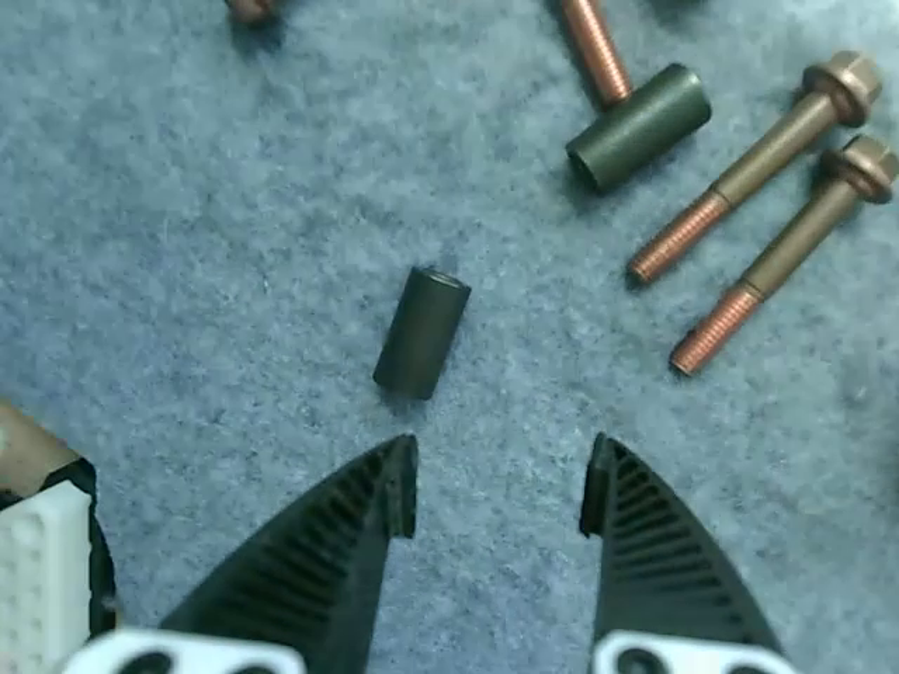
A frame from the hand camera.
**Question:** Is the loose sleeve at (x=423, y=333)'s width bigger than 4 cm? Answer in JSON.
**Answer:** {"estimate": false}

**Question:** how big is the loose sleeve at (x=423, y=333) lengthwise
Answer in cm. Answer in JSON.
**Answer:** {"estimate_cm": 3.6}

**Question:** In the actual world, the sleeved bolt at (x=639, y=127) is how far from the bare bolt at (x=740, y=181) (cm)? Answer in JSON.
**Answer:** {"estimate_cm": 3.1}

